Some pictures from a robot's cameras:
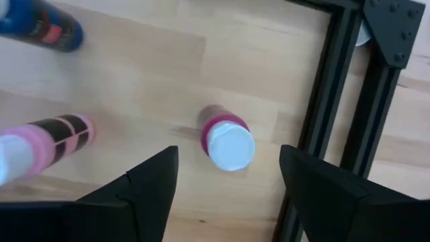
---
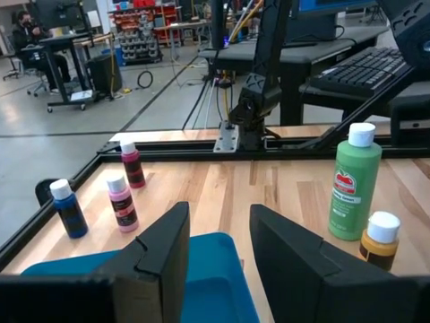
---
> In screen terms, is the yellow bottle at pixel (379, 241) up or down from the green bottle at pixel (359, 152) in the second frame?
Down
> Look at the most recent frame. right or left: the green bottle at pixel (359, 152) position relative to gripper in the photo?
Right
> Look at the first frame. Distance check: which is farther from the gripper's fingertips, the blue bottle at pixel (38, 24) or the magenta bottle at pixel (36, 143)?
The blue bottle
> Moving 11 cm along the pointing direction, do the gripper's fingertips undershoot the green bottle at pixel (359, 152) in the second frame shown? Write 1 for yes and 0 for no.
1
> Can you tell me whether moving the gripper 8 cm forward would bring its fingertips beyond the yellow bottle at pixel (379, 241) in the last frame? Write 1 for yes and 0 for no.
0
